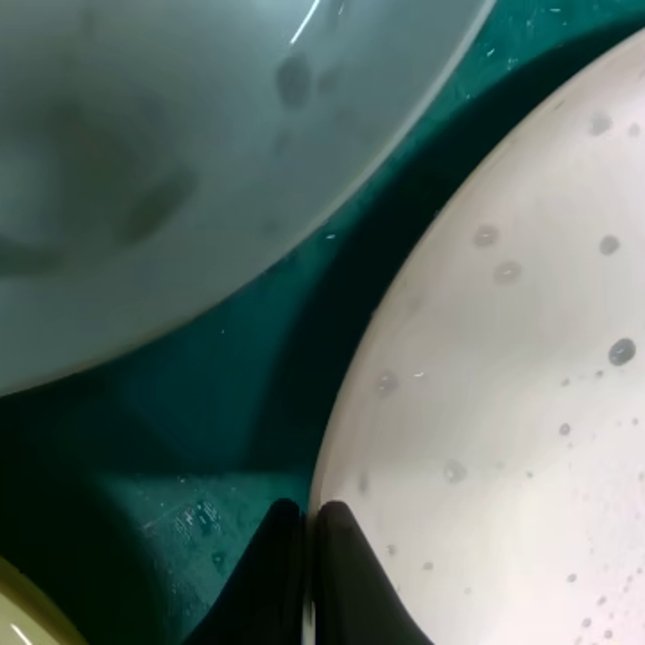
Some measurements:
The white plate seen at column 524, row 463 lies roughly 48 mm from the fingertips.
